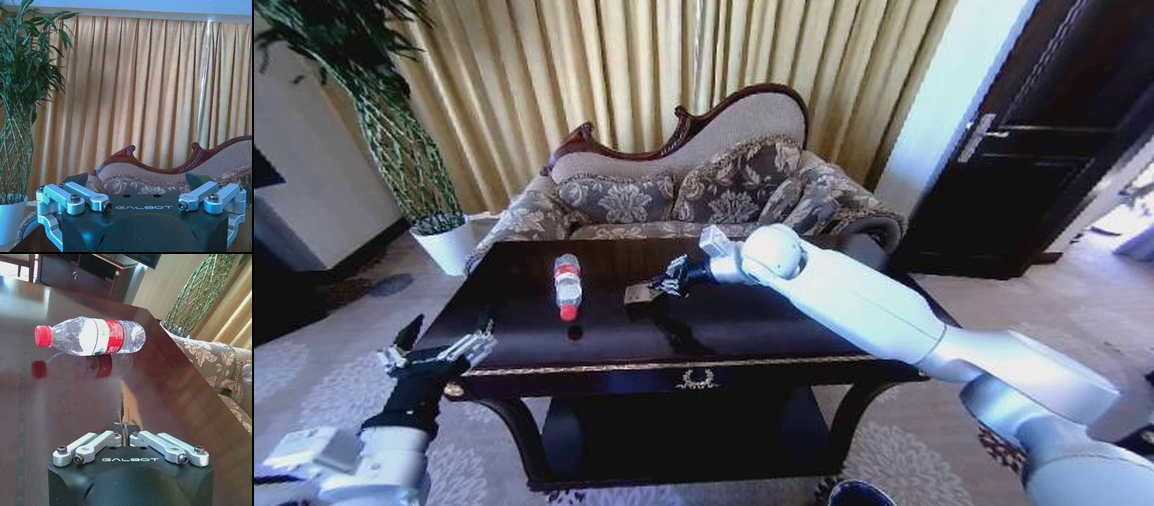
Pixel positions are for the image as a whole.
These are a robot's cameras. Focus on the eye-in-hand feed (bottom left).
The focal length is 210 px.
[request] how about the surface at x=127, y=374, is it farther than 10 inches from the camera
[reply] Yes.
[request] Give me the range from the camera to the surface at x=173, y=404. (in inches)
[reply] 14.2 inches, roughly.
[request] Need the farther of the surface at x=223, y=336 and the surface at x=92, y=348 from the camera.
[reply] I'd go with the surface at x=223, y=336.
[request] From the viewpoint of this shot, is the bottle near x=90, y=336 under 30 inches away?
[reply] Yes.
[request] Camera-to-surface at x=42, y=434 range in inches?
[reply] Its depth is about 9.1 inches.
